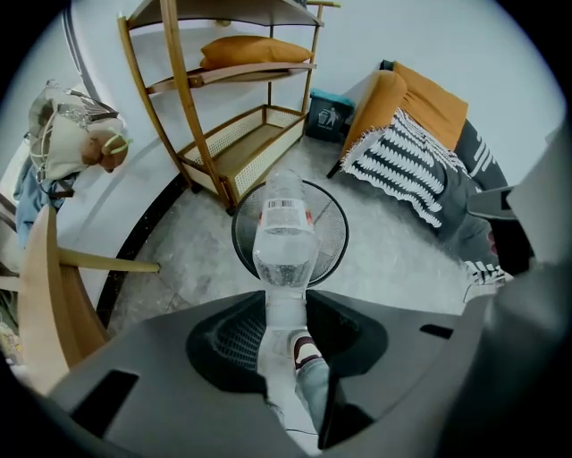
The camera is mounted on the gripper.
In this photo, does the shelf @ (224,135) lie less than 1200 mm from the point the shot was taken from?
yes
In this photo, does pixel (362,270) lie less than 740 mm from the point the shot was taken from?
yes
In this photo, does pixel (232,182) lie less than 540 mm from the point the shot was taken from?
yes
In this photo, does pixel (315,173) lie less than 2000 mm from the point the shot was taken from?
yes
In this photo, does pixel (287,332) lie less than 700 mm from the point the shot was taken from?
yes
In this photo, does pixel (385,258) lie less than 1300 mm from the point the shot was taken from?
yes
